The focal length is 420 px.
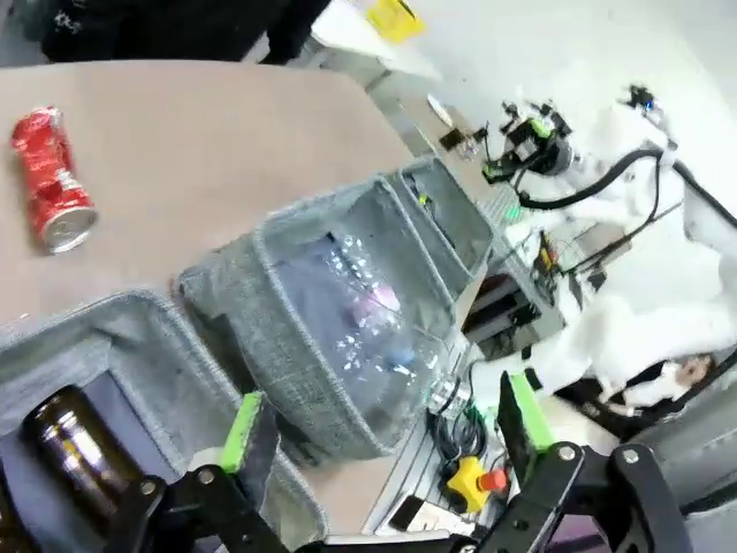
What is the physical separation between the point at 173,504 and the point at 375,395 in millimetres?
378

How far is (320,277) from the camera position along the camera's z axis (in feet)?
1.635

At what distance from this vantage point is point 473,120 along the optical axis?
281.1 cm

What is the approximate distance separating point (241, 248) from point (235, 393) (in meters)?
0.102

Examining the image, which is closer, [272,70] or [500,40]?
[272,70]

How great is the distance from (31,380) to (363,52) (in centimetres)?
138.8

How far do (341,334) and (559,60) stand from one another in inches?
110.46

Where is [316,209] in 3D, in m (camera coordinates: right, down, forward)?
(-0.049, -0.068, 0.383)

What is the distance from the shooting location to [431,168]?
0.867m

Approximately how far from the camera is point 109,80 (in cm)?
38.2

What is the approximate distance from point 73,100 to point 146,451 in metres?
0.354

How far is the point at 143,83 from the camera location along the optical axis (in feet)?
1.382

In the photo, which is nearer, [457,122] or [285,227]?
[285,227]

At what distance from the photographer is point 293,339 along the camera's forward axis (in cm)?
29.3

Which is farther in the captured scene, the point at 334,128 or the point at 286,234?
the point at 334,128

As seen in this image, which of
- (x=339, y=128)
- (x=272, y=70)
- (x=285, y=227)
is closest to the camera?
(x=285, y=227)

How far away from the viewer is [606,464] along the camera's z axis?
0.296 ft

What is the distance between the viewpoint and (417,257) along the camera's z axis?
539 millimetres

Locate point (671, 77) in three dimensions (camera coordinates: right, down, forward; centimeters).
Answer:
(213.0, -143.9, 212.2)

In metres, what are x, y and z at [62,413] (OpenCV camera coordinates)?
(-0.182, 0.077, 0.193)

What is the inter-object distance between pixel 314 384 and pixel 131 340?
140 mm

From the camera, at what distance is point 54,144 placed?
0.259m

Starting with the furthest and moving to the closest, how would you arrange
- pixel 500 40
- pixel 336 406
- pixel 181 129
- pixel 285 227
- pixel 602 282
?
pixel 602 282 → pixel 500 40 → pixel 181 129 → pixel 285 227 → pixel 336 406
